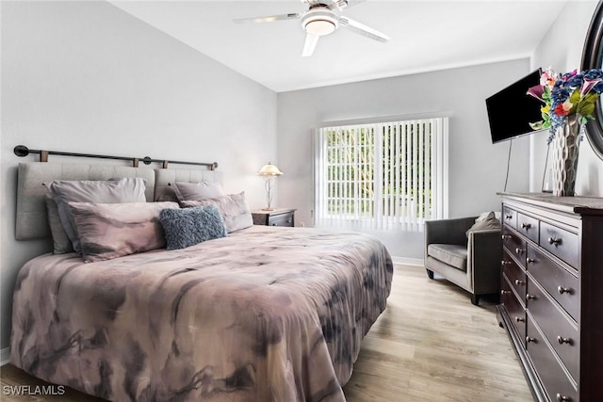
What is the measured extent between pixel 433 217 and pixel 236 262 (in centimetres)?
327

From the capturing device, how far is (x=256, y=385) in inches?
44.9

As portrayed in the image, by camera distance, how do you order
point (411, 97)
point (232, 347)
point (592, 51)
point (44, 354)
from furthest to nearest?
1. point (411, 97)
2. point (592, 51)
3. point (44, 354)
4. point (232, 347)

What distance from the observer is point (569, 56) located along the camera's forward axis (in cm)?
247

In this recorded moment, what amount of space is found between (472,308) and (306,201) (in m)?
2.88

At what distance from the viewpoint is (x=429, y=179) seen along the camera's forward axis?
13.7ft

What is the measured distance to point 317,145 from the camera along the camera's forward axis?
16.1 feet

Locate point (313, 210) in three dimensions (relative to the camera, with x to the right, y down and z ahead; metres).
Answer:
(0.20, 0.16, 4.99)

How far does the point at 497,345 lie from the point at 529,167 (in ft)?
8.47

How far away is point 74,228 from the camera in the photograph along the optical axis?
6.43ft

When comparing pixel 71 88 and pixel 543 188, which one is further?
pixel 543 188

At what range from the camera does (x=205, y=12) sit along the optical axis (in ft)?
9.05

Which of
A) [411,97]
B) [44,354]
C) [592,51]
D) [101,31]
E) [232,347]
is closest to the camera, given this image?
[232,347]

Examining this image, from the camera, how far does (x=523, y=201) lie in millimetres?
1783

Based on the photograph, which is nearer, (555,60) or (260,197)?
(555,60)

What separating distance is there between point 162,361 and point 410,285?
9.39 ft

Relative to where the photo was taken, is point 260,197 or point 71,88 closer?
point 71,88

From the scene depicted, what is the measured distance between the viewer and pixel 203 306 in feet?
4.20

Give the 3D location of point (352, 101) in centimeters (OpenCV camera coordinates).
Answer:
(80, -155, 465)

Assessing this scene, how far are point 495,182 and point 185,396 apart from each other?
415 centimetres

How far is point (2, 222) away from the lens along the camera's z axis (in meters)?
2.00

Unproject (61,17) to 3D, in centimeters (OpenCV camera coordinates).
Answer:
(-182, -139, 228)

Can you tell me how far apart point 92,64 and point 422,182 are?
12.9ft
